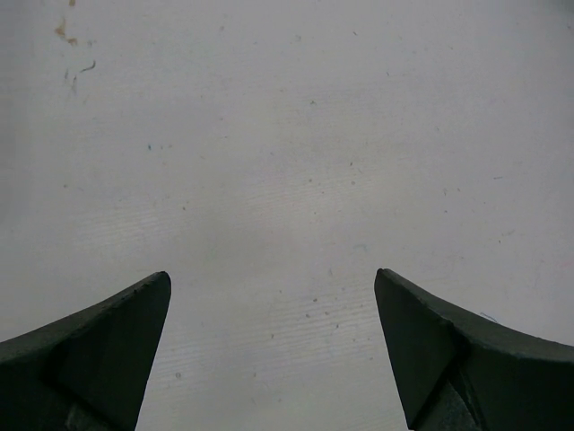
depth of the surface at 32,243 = 29.0 cm.
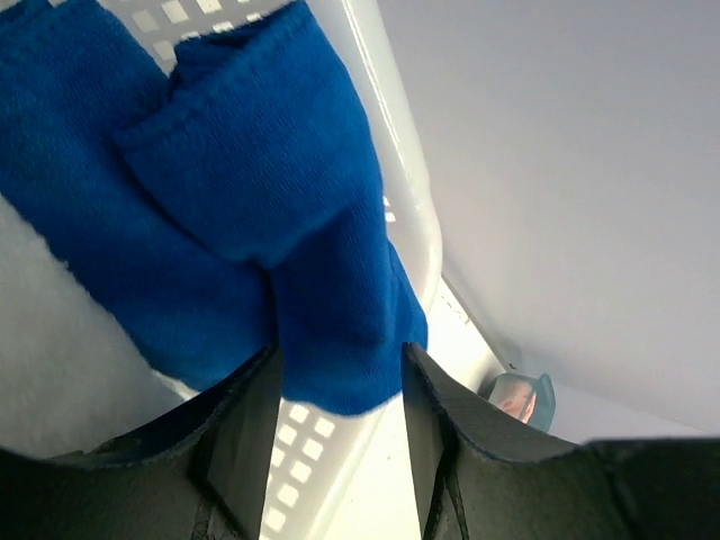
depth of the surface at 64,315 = 10.3 cm.
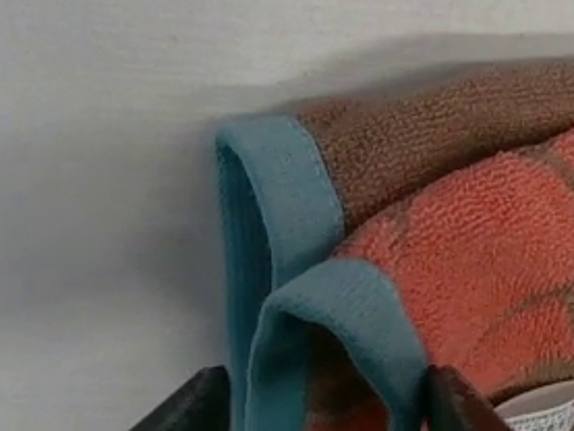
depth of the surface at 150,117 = 16.4 cm.
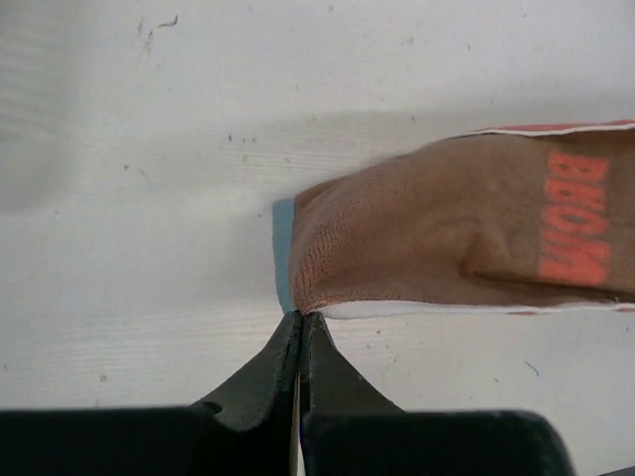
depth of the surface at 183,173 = 32.0 cm.
